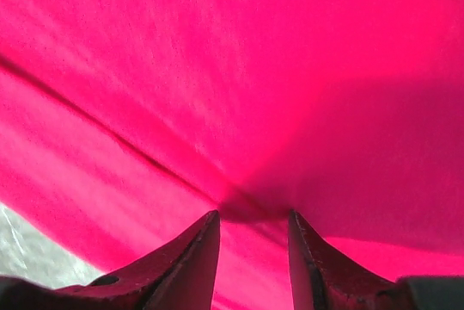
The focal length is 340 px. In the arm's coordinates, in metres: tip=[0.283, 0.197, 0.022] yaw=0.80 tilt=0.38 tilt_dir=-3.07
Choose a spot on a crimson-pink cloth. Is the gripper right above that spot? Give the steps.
Crimson-pink cloth: at (359, 100)
Going straight down, the gripper lands at: (255, 213)
Offset right in the image ≈ 0.037 m
Offset up in the image ≈ 0.058 m
Image right, in the arm's axes = (cos(yaw), sin(yaw)) = (cos(0.80), sin(0.80)) = (0.697, 0.717)
Image up, in the arm's axes = (-sin(yaw), cos(yaw)) = (-0.717, 0.697)
Move = offset right × image right + offset up × image up = 0.037 × (0.697, 0.717) + 0.058 × (-0.717, 0.697) = (-0.016, 0.067) m
Target = tip + move = (0.283, 0.197) + (-0.016, 0.067) = (0.267, 0.264) m
Distance to move = √((-0.016)² + 0.067²) = 0.069 m
Lined up (within 0.02 m)? 0.069 ≥ 0.02, so no
